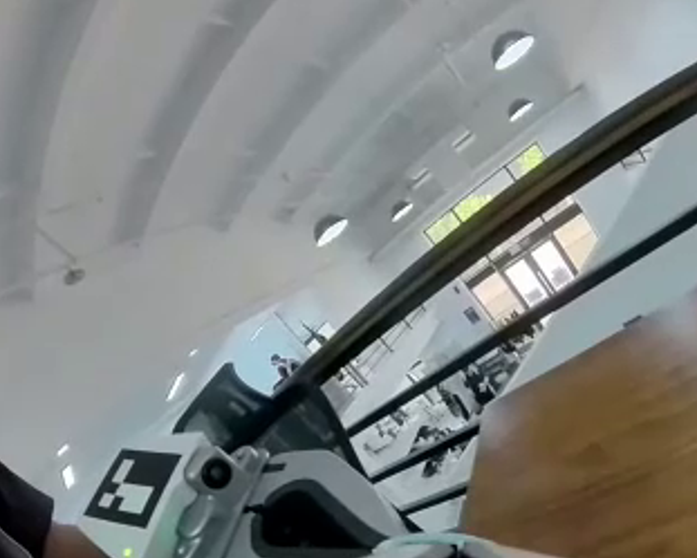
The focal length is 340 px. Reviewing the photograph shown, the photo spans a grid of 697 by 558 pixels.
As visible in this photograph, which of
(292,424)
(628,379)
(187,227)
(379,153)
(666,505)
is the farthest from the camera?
(379,153)

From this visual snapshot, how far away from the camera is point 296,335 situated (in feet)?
21.48

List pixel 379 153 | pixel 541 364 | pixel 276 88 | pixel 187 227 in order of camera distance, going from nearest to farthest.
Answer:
pixel 541 364 → pixel 276 88 → pixel 187 227 → pixel 379 153

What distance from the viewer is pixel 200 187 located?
15.169ft

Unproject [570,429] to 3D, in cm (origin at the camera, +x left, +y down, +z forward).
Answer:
(-27.0, 17.8, 32.5)

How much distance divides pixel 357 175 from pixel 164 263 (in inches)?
141.76

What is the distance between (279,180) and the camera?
553.0cm

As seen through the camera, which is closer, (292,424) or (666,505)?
(666,505)

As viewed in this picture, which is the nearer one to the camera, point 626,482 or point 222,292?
point 626,482

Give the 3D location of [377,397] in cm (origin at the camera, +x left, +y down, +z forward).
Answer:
(-45.1, 206.1, 571.6)

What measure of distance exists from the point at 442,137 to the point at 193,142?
12.990 ft

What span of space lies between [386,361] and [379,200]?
315.7cm

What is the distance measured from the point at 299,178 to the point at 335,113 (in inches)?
49.14

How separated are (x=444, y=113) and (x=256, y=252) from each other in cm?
385.3

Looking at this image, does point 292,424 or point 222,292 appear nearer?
point 292,424

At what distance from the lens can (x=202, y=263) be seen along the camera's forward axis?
515.1 cm

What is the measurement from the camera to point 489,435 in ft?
1.53

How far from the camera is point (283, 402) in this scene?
0.78 metres

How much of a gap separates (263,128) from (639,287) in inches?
176.68

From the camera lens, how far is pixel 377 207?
696.2 cm

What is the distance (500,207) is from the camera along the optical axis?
0.59 metres

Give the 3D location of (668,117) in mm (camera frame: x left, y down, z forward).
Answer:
(-504, -324, 411)

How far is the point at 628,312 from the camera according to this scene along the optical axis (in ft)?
5.64
